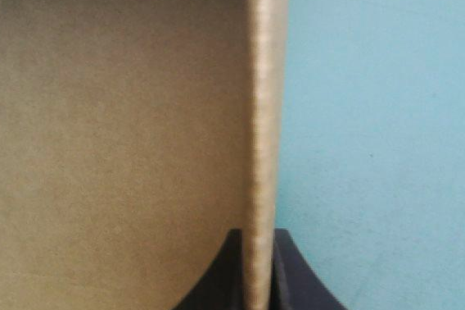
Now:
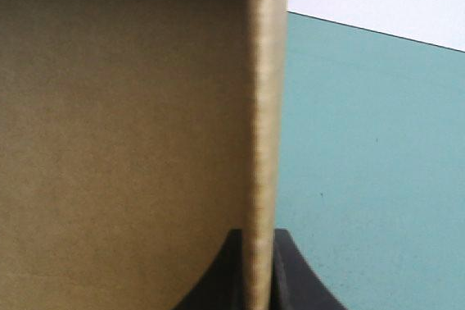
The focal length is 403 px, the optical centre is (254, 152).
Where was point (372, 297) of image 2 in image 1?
[424, 265]
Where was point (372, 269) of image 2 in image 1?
[424, 235]
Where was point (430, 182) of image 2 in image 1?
out of view
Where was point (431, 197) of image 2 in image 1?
out of view
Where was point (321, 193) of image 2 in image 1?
[369, 153]
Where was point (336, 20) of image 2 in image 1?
out of view
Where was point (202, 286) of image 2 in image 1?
on the gripper
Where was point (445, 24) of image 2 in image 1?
out of view
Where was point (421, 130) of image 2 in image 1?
out of view
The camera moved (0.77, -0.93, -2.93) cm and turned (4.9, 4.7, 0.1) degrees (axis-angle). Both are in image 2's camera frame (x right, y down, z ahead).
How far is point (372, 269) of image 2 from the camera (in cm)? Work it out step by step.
In image 1: (424, 235)
Lens distortion: small
Without the rotation = (424, 235) rotated by (-4.9, -4.7, -0.1) degrees = (390, 268)
Parallax in x = 390 − 372 = 18 px
Pixels from centre = 390 − 254 = 136 px
Depth = (focal length × move right − pixels from centre × move ahead) / parallax = (403 × 0.77 − 136 × (-2.93)) / 18 = (310.31 − (-398.48)) / 18 = 708.79 / 18 = 39.4 cm
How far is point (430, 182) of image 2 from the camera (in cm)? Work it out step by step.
In image 1: out of view, so can't triangulate
Depth by eye ≈ 42.5 cm
